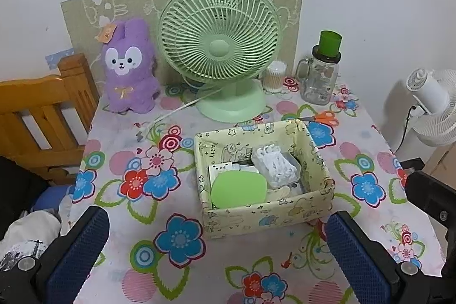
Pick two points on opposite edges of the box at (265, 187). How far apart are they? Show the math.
True span ~ 17.5 cm
Edge pixels: (256, 124), (272, 227)
Apparent span = sqrt((272 - 256)**2 + (227 - 124)**2) = 104 px
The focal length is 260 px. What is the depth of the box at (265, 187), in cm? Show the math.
Depth = focal length * true span / apparent span = 260 * 17.5 / 104 = 43.8 cm
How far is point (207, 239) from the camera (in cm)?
40.4
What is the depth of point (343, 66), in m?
0.735
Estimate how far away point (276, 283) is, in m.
0.346
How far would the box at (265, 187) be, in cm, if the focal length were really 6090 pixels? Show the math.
Depth = focal length * true span / apparent span = 6090 * 17.5 / 104 = 1024.8 cm
